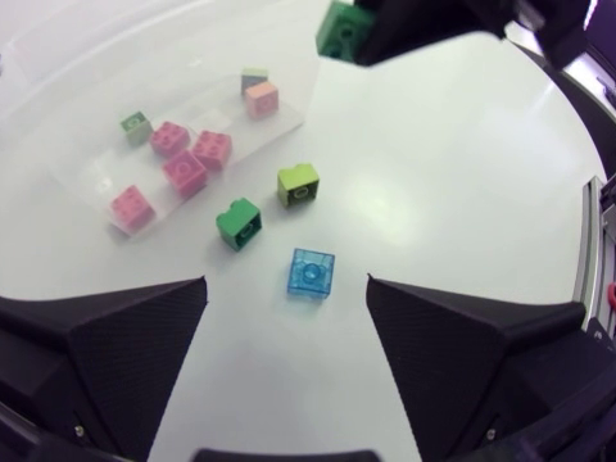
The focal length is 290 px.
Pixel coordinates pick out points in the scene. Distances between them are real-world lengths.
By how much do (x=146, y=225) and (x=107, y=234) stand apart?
46 millimetres

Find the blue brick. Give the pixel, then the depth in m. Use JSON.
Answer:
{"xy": [311, 272], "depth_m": 0.219}

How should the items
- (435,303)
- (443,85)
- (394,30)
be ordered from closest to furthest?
(435,303) → (394,30) → (443,85)

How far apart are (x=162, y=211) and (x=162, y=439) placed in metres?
0.203

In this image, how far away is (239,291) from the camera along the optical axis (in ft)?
0.741

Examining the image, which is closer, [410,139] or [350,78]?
[410,139]

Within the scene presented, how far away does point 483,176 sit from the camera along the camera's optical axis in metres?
0.308

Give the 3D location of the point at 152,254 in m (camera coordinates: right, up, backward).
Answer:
(-0.137, -0.023, -0.230)

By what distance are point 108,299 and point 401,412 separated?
0.226m

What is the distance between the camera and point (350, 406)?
0.638 ft

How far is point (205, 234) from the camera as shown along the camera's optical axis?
0.244 m

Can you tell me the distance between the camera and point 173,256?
232mm

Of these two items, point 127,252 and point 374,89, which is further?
point 374,89

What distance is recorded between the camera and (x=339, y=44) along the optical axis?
13.3 cm

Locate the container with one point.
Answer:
(40, 77)

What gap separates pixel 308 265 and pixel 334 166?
0.117 m

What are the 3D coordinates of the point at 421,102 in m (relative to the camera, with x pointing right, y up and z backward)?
(0.162, 0.176, -0.356)

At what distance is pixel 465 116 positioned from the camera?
357mm

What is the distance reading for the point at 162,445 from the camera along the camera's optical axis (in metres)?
0.162
